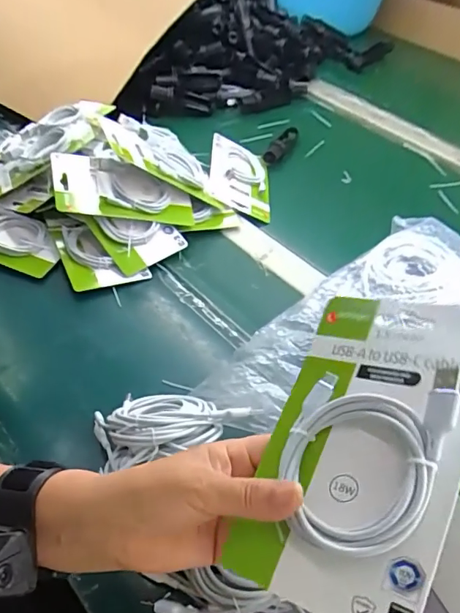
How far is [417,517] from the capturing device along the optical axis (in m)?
0.20

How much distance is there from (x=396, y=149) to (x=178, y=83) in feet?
1.37

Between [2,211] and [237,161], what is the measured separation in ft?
1.17

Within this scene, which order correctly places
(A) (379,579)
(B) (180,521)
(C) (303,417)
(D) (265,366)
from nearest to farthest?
(A) (379,579) < (B) (180,521) < (C) (303,417) < (D) (265,366)

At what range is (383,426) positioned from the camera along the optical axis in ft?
0.77

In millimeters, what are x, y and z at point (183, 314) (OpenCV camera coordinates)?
(-59, 14, 571)

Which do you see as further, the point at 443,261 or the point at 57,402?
the point at 57,402

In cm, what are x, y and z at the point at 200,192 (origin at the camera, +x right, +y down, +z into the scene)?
(-4.4, -14.7, 67.0)

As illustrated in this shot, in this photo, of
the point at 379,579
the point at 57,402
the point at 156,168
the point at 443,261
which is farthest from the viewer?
the point at 156,168

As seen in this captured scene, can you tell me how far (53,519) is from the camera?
24.2cm

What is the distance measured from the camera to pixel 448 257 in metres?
0.48

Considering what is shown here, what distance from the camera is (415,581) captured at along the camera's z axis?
0.625ft

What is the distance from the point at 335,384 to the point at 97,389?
1.135ft

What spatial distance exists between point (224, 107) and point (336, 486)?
0.87m

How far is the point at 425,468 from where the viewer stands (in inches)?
8.32

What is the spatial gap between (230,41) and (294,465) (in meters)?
0.91

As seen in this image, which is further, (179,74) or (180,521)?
(179,74)

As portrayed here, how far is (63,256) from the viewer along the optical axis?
0.63 metres

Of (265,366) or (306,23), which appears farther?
(306,23)

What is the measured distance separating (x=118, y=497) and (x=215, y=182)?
0.58 m

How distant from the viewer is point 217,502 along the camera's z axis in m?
0.22

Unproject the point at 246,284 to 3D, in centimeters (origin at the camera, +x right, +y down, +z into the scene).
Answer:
(1.8, -2.2, 61.0)

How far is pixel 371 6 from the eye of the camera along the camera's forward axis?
124.0 centimetres
